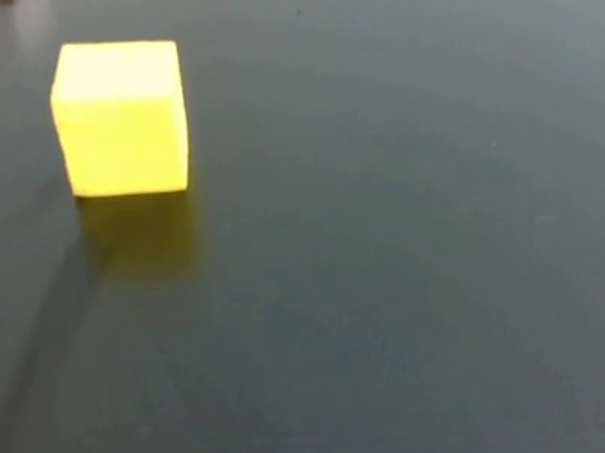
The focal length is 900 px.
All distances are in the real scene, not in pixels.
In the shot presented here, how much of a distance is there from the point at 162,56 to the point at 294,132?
49mm

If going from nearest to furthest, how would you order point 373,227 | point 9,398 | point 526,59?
1. point 9,398
2. point 373,227
3. point 526,59

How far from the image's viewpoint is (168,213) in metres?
0.26

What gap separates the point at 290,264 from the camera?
0.24 meters

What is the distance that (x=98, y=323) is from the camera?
0.738 feet

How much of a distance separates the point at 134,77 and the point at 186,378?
88 millimetres

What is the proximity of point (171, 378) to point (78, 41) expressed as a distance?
0.554 feet

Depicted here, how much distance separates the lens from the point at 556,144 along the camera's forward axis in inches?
10.90

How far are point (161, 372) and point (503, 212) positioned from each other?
10.5 cm

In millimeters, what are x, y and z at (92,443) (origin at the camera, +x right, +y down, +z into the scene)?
(-45, 47, 197)

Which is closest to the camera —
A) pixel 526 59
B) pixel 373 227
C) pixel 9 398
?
pixel 9 398

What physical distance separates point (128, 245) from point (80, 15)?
0.14 metres

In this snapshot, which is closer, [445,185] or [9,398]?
[9,398]

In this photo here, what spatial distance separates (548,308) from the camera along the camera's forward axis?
0.731ft

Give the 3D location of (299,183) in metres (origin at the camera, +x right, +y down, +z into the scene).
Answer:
(-0.001, -0.013, 0.265)

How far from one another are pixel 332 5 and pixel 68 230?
15.2cm

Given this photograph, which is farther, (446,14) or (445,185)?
(446,14)

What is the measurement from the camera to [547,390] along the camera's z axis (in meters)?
0.20

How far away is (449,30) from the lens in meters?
0.33

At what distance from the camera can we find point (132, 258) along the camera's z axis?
0.24m

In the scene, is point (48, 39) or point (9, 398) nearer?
point (9, 398)

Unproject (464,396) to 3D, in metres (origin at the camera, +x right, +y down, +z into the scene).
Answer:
(0.037, 0.039, 0.203)

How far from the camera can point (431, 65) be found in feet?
1.04
